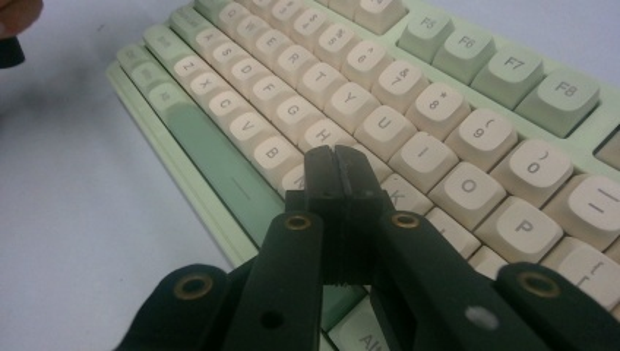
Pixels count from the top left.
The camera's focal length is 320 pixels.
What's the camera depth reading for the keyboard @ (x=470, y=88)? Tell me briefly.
The keyboard @ (x=470, y=88) sits about 122 millimetres away.
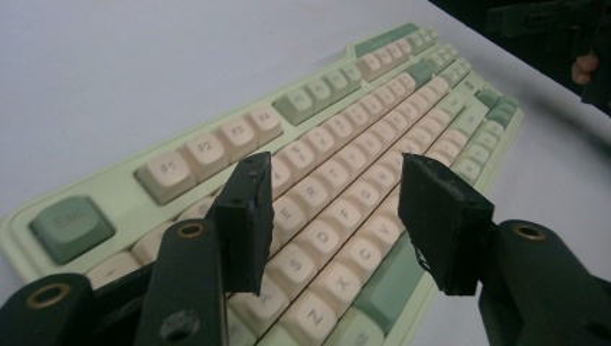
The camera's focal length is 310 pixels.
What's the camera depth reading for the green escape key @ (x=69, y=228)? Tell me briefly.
The green escape key @ (x=69, y=228) sits about 103 millimetres away.
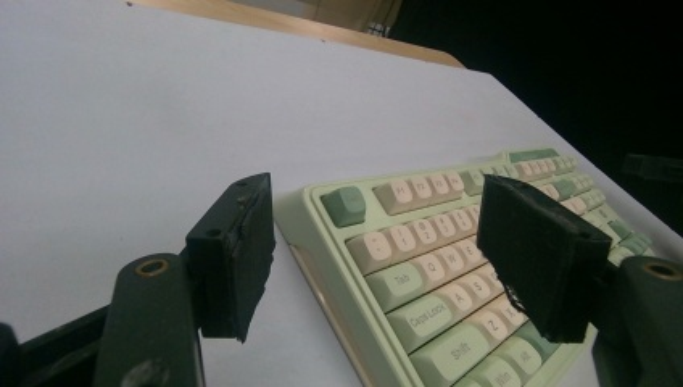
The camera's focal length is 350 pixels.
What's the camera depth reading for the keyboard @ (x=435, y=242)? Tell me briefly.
The keyboard @ (x=435, y=242) sits about 191 millimetres away.
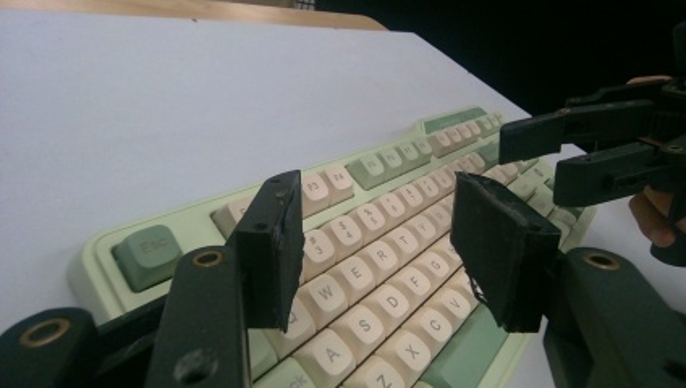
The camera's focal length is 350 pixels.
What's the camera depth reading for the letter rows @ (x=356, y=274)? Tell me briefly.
The letter rows @ (x=356, y=274) sits about 152 millimetres away.
